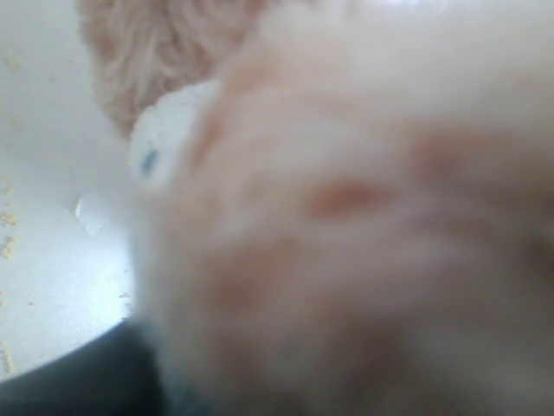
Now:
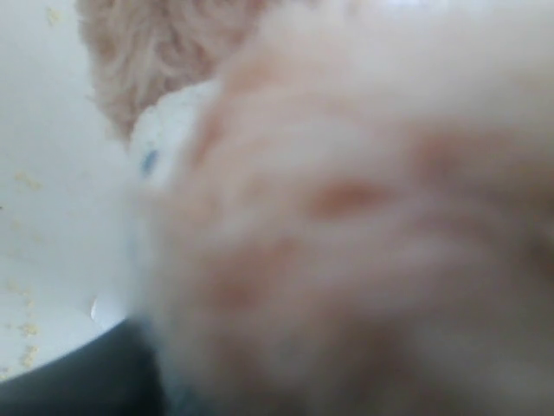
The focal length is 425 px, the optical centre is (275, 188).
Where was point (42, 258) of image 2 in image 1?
[23, 146]
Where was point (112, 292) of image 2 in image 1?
[99, 193]
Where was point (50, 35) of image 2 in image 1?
out of view
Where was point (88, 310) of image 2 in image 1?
[73, 208]
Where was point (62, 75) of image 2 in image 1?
out of view
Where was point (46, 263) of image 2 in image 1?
[27, 152]
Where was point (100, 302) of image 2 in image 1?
[87, 202]
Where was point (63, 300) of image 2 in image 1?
[46, 193]
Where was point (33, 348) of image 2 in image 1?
[11, 239]
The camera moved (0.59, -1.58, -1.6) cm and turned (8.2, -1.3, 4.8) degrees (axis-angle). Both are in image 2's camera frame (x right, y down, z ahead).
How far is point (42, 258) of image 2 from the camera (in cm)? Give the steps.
Match in image 1: (23, 146)
Lens distortion: small
With the camera's turn undone = (23, 146) rotated by (-8.2, 1.3, -4.8) degrees = (36, 228)
Disparity in y = 228 - 258 = -30 px
Pixels from centre = 228 - 188 = 40 px
Depth = (focal length · move down - pixels from centre · move ahead) / disparity = (425 · (-1.58) - 40 · (-1.6)) / (-30) = (-671.5 - (-64)) / (-30) = -607.5 / (-30) = 20.2 cm
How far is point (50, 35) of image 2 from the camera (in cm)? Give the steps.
Match in image 1: out of view, so can't triangulate
Estimated depth ≈ 23.5 cm
